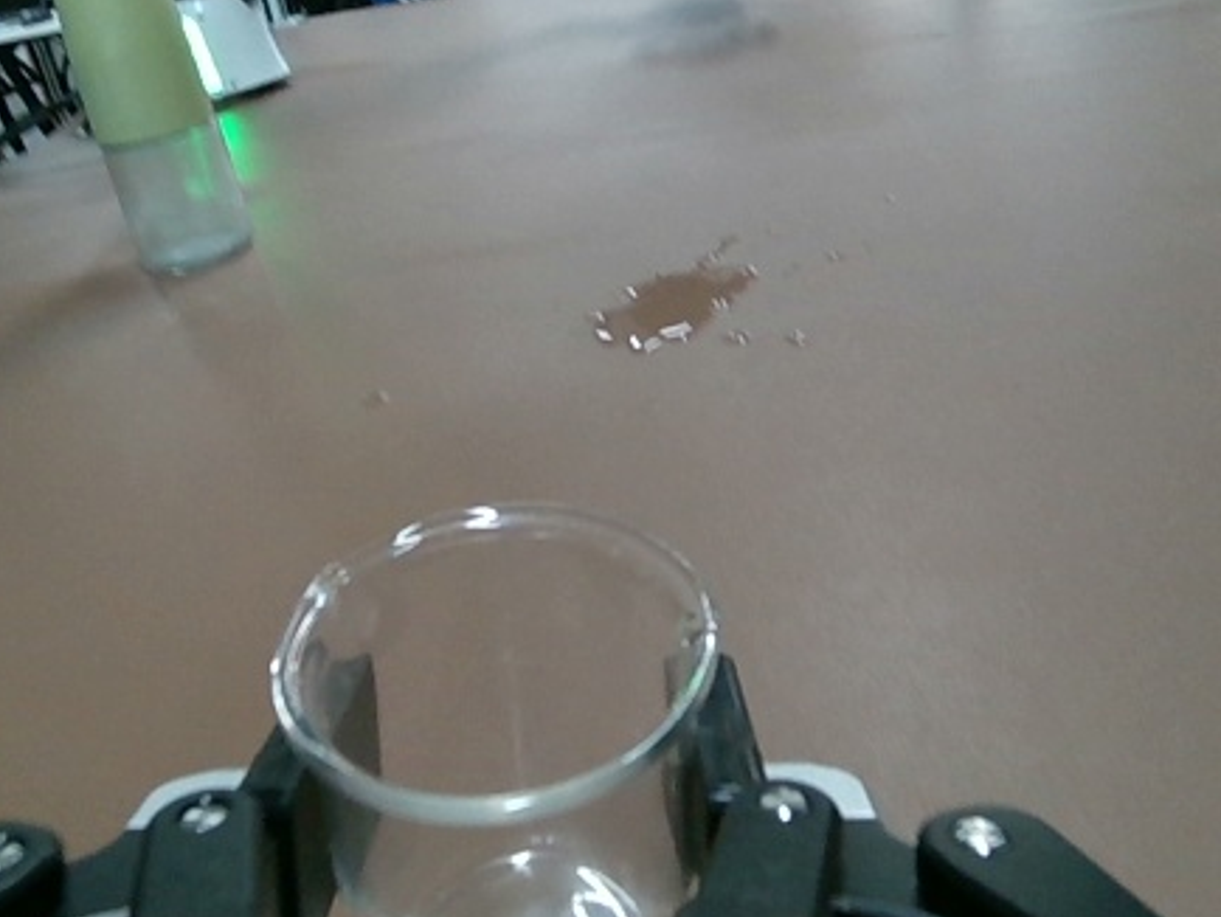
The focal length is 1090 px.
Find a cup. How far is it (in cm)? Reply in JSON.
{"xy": [530, 642], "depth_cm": 15.2}
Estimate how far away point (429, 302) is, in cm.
55.7
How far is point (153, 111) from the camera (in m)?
0.633
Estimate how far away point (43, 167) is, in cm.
107.2
